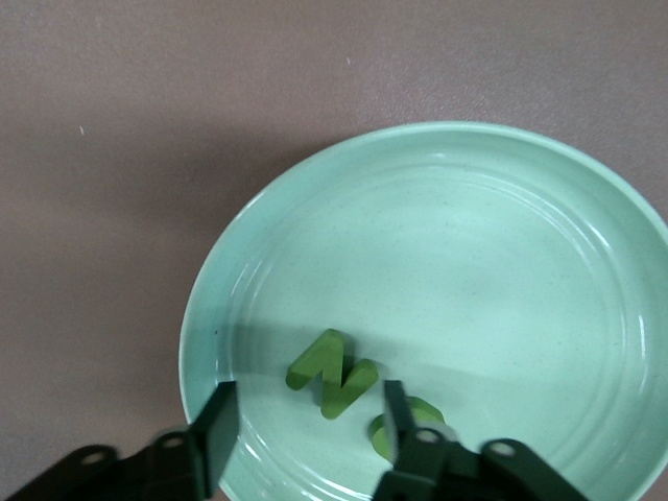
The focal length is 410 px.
**What's the range from the camera to point (x=205, y=321)?**
about 0.156 m

**What's the range from the camera to the green zigzag letter near (x=333, y=373)?**
about 0.172 m

**What's the range from the camera to point (x=475, y=215)?**
about 0.159 m

**What's the range from the camera to point (x=527, y=434)?**
about 0.182 m

**What's the range from the camera to point (x=623, y=436)?**
about 0.168 m

**What's the range from the camera to point (x=346, y=53)?**
about 0.151 m

**Tell me the distance from the viewpoint to point (x=551, y=82).**
about 0.151 m

**Please report the distance between the lens and point (x=326, y=398).**
about 0.172 m

